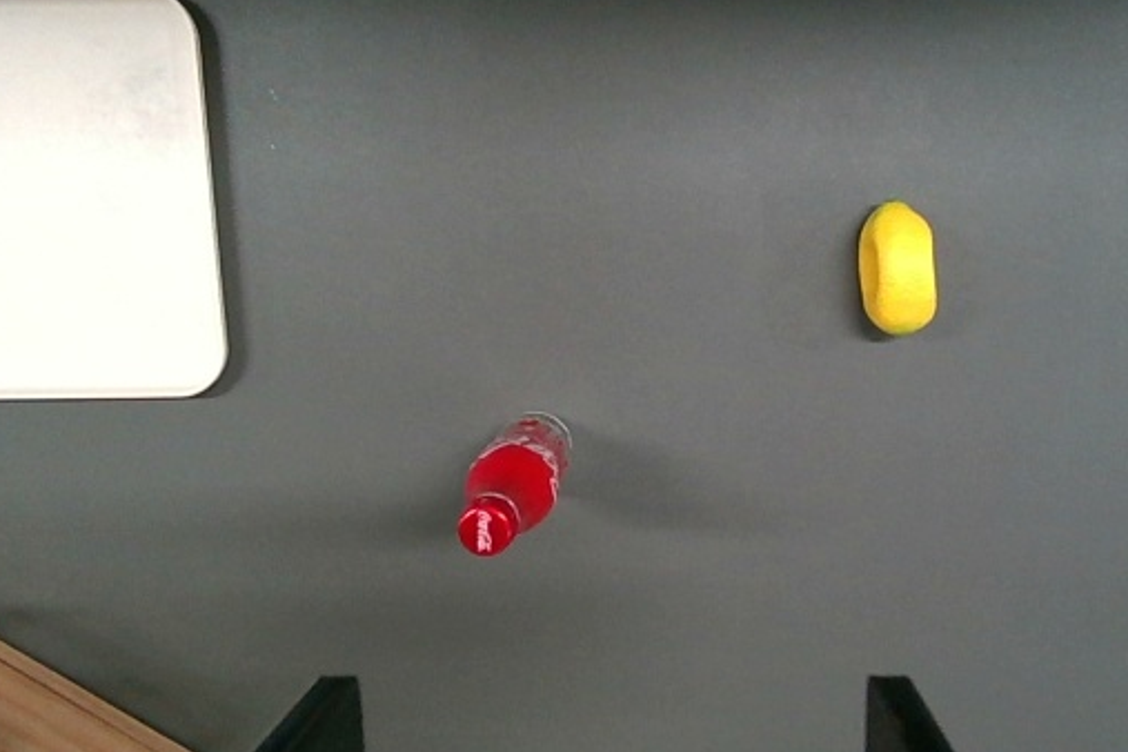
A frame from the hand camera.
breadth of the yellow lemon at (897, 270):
5 centimeters
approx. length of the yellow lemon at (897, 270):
9 centimeters
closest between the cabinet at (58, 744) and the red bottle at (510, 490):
The red bottle
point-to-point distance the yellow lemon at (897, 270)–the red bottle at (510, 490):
28 centimeters
